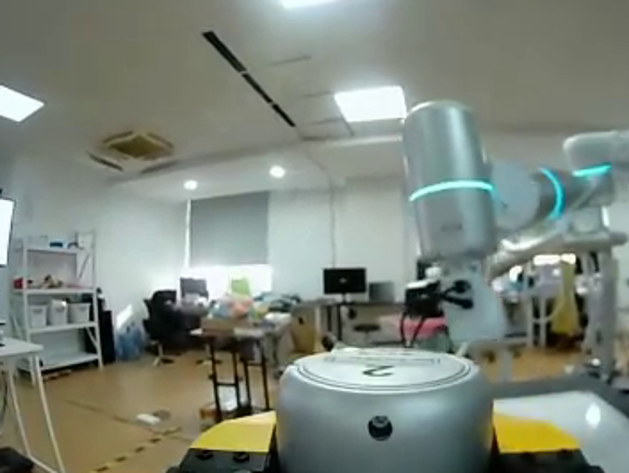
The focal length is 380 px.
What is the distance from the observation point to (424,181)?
41.2cm

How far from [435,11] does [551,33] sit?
0.872 m

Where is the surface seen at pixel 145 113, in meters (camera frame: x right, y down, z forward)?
(-1.672, -1.166, 3.257)

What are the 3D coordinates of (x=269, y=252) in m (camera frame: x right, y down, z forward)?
(-0.629, 0.220, 5.293)

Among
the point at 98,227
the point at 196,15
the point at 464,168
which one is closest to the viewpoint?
the point at 464,168

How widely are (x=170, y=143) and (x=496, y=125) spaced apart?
144.74 inches

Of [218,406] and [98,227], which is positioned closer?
[218,406]

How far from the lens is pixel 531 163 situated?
173.40 inches

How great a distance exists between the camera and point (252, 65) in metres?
2.684

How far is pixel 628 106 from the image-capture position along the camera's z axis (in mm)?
2699

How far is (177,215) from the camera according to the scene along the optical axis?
6127mm

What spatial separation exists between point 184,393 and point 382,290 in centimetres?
274.5

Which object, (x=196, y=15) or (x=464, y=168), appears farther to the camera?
(x=196, y=15)

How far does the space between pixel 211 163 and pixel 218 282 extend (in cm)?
181.2

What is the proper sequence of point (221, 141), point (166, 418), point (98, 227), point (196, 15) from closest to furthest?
point (196, 15), point (166, 418), point (221, 141), point (98, 227)

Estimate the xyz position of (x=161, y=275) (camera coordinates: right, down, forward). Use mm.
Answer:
(-2493, 592, 5730)

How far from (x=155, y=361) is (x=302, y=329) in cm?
244.4

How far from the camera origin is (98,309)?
447.1 cm

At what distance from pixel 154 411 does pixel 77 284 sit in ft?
8.567

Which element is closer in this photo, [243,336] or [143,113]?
[243,336]

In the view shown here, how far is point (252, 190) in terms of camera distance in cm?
549.8

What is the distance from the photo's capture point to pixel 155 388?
338.8cm

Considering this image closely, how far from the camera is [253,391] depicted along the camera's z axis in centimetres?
306.1
